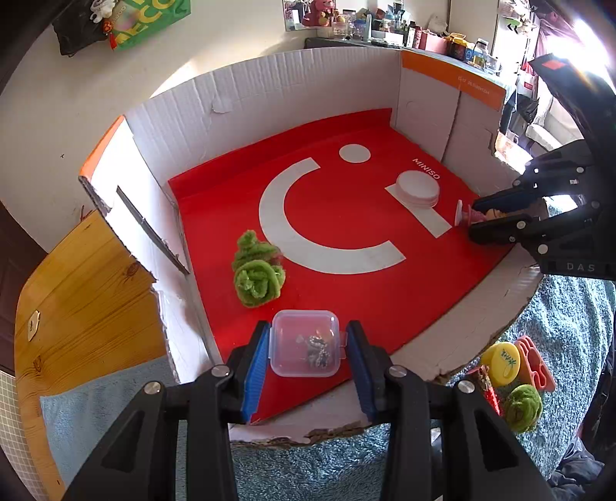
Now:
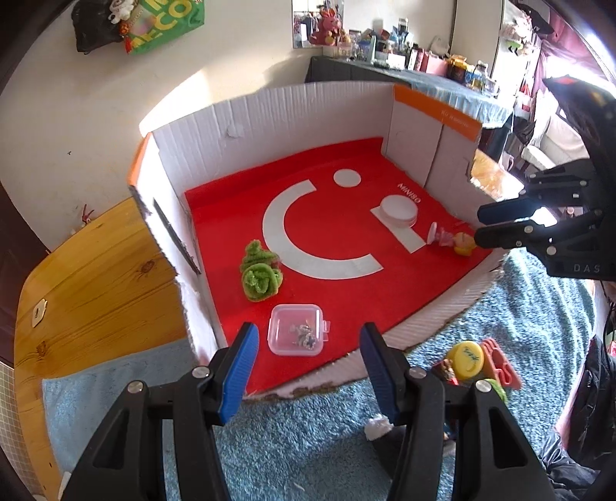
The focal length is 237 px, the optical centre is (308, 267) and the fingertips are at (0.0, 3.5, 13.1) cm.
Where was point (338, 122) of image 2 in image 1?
[340, 92]
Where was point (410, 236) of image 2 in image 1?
[433, 218]
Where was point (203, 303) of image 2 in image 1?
[191, 311]
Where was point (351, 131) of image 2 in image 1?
[355, 102]
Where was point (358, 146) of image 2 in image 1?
[364, 118]
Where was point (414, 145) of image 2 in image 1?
[428, 115]
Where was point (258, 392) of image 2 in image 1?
[262, 422]
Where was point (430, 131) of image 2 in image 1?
[445, 99]
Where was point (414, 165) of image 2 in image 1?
[428, 138]
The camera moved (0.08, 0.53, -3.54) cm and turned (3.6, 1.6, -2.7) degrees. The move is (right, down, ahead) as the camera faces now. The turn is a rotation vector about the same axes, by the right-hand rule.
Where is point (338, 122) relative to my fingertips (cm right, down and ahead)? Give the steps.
In image 1: (340, 92)
Lens distortion: too large to triangulate
Depth ~ 23.5 cm
Right of the camera ~ 3.5 cm
Down from the camera ~ -16.7 cm
From the fingertips = (right, down, depth) - fingertips = (3.5, -16.7, 23.5) - (0.0, 3.5, 13.1) = (3.5, -20.2, 10.4) cm
Between the fingers? no
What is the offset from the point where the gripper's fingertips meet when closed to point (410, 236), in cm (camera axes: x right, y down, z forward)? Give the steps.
In image 1: (433, 218)
Lens distortion: too large to triangulate
Depth ~ 21.0 cm
Right of the camera ~ 9.7 cm
Down from the camera ~ -3.0 cm
From the fingertips = (right, down, depth) - fingertips = (9.7, -3.0, 21.0) - (0.0, 3.5, 13.1) = (9.7, -6.5, 7.9) cm
Between the fingers? no
